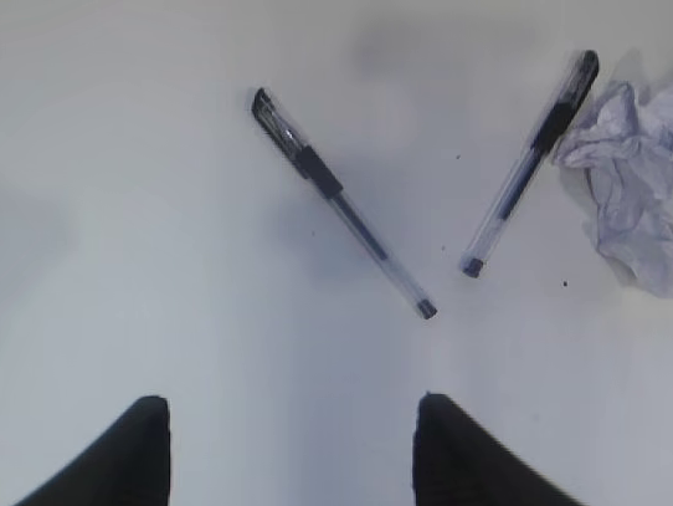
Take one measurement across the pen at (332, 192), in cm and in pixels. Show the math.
True span: about 15.0 cm
Endpoints: (255, 97), (432, 316)
Span in pixels = sqrt((432 - 255)^2 + (316 - 97)^2) = 282 px
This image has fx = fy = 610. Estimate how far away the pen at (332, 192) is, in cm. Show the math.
Depth = focal length * true span / span in pixels = 610 * 15.0 / 282 = 32.4 cm
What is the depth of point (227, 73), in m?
0.33
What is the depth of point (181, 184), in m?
0.32
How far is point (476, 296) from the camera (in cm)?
33.8
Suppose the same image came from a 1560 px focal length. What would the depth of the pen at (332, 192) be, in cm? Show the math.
Depth = focal length * true span / span in pixels = 1560 * 15.0 / 282 = 83.0 cm
